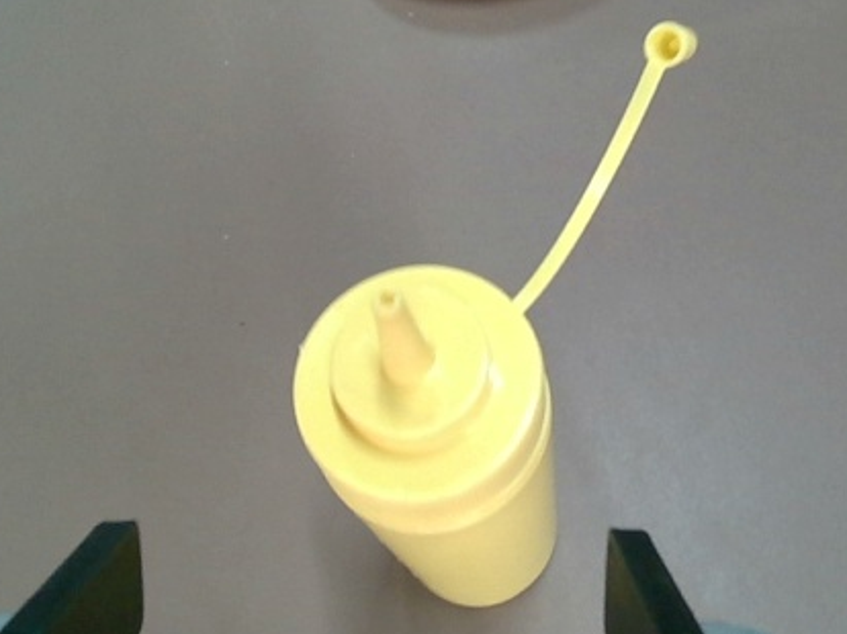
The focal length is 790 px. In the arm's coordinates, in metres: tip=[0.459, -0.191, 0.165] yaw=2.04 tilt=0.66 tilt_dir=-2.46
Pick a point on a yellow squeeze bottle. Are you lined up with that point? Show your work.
Yellow squeeze bottle: pixel (434, 430)
Where the gripper would land if it went straight down: (471, 625)
Error right in the picture ≈ 0.012 m (measured parallel to the ground, though from here the point appears left of the landing spot)
Error up in the picture ≈ 0.023 m
Picture right, in the arm's axes = (cos(yaw), sin(yaw)) = (cos(2.04), sin(2.04)) = (-0.452, 0.892)
Picture up, in the arm's axes = (-sin(yaw), cos(yaw)) = (-0.892, -0.452)
Move = error right × picture right + error up × picture up = 0.012 × (-0.452, 0.892) + 0.023 × (-0.892, -0.452) = (-0.026, 0.000) m
Goal = tip + move = (0.459, -0.191) + (-0.026, 0.000) = (0.433, -0.191) m
Distance to move = √((-0.026)² + 0.000²) = 0.026 m
Lined up (within 0.02 m)? 0.026 ≥ 0.02, so no
